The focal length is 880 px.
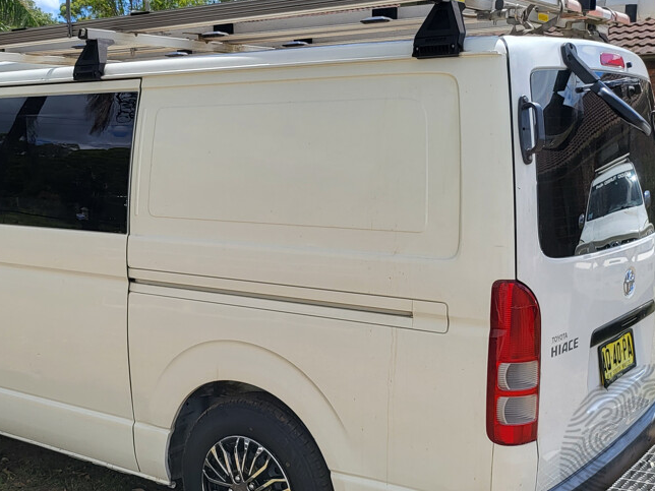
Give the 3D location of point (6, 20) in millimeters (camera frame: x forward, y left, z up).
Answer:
(27230, 10173, 7164)

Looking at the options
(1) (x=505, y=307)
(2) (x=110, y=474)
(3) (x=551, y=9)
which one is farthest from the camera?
(2) (x=110, y=474)

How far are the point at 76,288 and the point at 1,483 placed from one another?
136cm

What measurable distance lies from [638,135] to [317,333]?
1649 millimetres

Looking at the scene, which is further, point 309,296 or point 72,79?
point 72,79

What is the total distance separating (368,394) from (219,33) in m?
1.96

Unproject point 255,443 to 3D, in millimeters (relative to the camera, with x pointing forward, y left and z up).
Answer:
(3557, 291, -804)

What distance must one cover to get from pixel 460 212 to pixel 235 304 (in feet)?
3.25

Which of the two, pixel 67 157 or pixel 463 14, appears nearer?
pixel 463 14

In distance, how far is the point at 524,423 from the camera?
3.08 meters

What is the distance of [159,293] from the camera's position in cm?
372

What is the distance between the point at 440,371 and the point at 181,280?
1.17m

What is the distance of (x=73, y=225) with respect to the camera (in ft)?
13.0

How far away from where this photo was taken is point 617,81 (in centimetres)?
378

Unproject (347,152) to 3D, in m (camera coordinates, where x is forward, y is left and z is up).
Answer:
(3.30, -0.07, 0.34)

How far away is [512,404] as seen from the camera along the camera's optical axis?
3.06 m

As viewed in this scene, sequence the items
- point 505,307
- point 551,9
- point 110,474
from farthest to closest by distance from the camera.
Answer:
point 110,474 > point 551,9 > point 505,307

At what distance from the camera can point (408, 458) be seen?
126 inches

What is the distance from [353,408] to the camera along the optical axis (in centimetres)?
328

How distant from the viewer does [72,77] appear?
405 centimetres

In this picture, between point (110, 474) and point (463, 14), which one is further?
point (110, 474)

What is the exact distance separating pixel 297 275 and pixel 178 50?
1.66m

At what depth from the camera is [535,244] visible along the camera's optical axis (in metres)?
3.07
